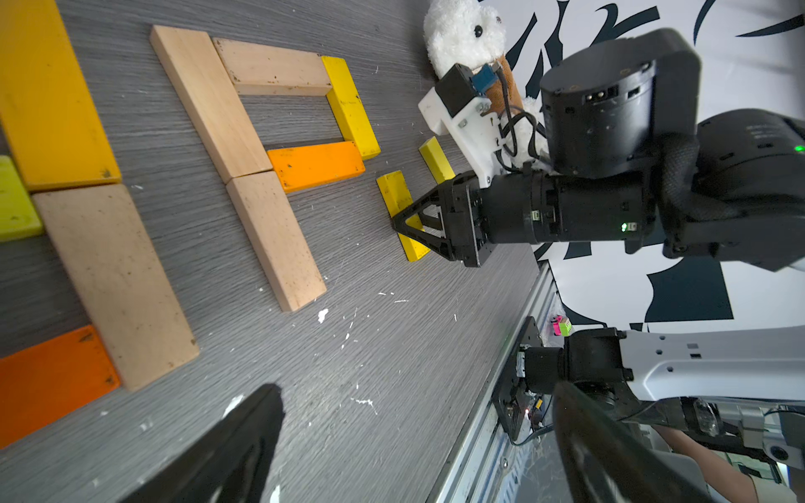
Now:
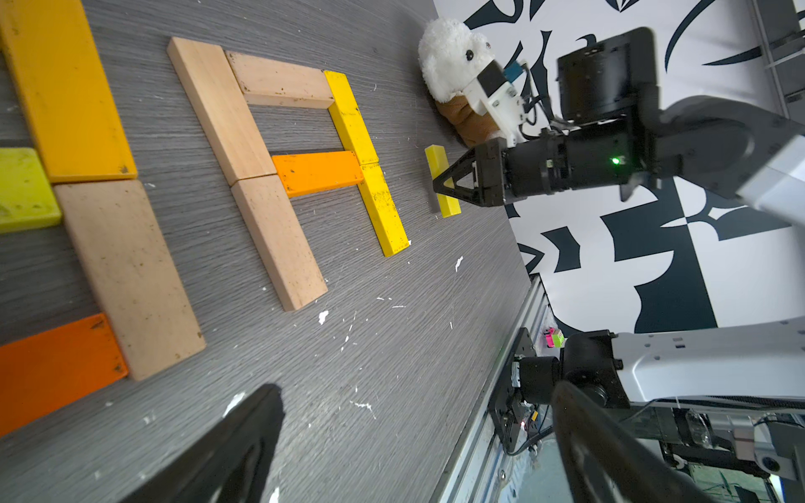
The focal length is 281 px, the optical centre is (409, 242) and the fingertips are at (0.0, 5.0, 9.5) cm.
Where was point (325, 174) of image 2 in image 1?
[323, 167]
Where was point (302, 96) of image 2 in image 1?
[297, 84]
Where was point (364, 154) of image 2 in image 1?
[364, 145]
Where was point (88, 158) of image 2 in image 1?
[67, 163]
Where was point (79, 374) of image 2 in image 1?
[70, 386]
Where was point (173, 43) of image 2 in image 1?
[155, 32]
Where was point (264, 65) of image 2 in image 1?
[255, 52]
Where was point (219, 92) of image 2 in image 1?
[207, 83]
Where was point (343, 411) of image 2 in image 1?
[344, 409]
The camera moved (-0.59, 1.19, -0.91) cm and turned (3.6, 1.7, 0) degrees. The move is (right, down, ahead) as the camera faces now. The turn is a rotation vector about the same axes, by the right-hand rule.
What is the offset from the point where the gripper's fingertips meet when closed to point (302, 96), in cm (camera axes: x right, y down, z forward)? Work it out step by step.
Same point in image 1: (297, 84)
Lens distortion: small
Corrected for the turn = (297, 84) rotated by (-3.6, -1.7, 0) degrees = (291, 105)
Parallax in x = 291 - 302 = -11 px
Pixels from centre = 291 - 409 = -118 px
Depth = (focal length * move right - pixels from centre * move ahead) / parallax = (281 * (-0.59) - (-118) * (-0.91)) / (-11) = (-165.79 - 107.38) / (-11) = -273.17 / (-11) = 24.8 cm
Right of the camera: about -9.5 cm
Down from the camera: about -12.1 cm
From the fingertips = (right, down, depth) - fingertips = (-9.5, -12.1, 24.8) - (0.0, 5.0, 9.5) = (-9.5, -17.1, 15.3) cm
Is that point where the fingertips would close? no
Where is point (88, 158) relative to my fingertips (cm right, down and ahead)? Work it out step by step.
Same point in image 1: (67, 163)
Lens distortion: small
Corrected for the turn = (67, 163) rotated by (-3.6, -1.7, 0) degrees = (51, 179)
Parallax in x = 51 - 88 = -37 px
Pixels from centre = 51 - 409 = -358 px
Depth = (focal length * move right - pixels from centre * move ahead) / parallax = (281 * (-0.59) - (-358) * (-0.91)) / (-37) = (-165.79 - 325.78) / (-37) = -491.57 / (-37) = 13.3 cm
Right of the camera: about -15.2 cm
Down from the camera: about -3.7 cm
From the fingertips = (right, down, depth) - fingertips = (-15.2, -3.7, 13.3) - (0.0, 5.0, 9.5) = (-15.2, -8.7, 3.8) cm
Is that point where the fingertips would close? no
